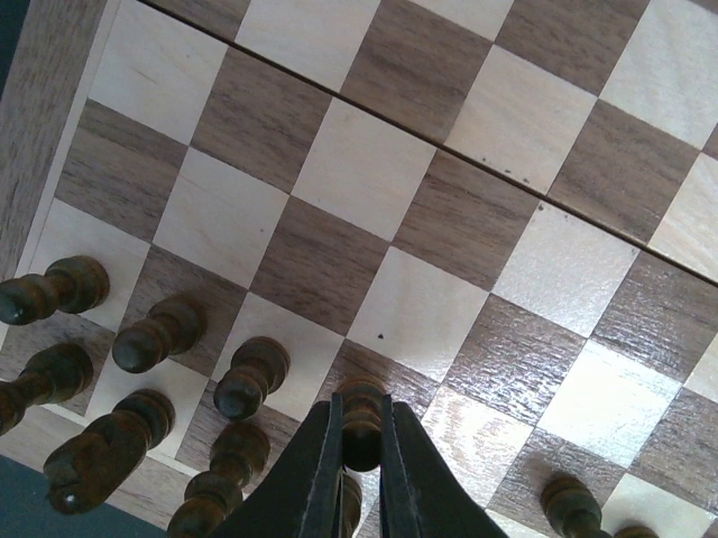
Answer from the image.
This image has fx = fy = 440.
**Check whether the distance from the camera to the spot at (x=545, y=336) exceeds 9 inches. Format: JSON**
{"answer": false}

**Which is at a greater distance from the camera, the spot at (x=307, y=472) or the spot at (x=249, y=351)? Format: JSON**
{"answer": "spot at (x=249, y=351)"}

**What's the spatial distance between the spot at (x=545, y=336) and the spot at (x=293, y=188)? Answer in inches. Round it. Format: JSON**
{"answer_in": 3}

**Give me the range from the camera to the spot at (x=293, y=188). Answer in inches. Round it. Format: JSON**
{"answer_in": 5}

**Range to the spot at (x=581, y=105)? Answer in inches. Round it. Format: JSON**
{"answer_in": 4}

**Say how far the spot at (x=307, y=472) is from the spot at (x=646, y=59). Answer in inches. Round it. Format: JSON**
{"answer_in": 5}

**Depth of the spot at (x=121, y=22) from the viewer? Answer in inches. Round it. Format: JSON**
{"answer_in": 5}

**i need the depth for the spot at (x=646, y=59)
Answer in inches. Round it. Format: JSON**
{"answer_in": 4}

